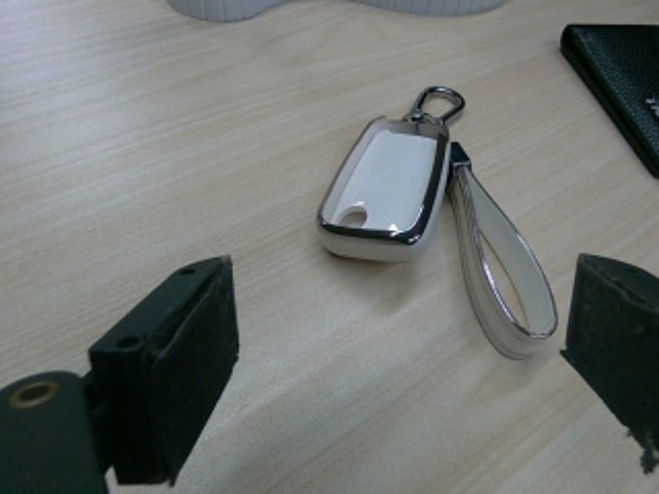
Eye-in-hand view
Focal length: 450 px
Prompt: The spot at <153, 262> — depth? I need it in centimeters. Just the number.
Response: 15

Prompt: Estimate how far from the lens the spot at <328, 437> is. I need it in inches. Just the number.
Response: 5

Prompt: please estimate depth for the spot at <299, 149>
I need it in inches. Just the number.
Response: 8

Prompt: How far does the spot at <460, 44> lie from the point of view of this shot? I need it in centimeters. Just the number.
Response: 26

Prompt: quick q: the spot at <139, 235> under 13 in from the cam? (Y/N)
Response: Y

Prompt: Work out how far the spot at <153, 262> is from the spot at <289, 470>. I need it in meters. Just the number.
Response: 0.08

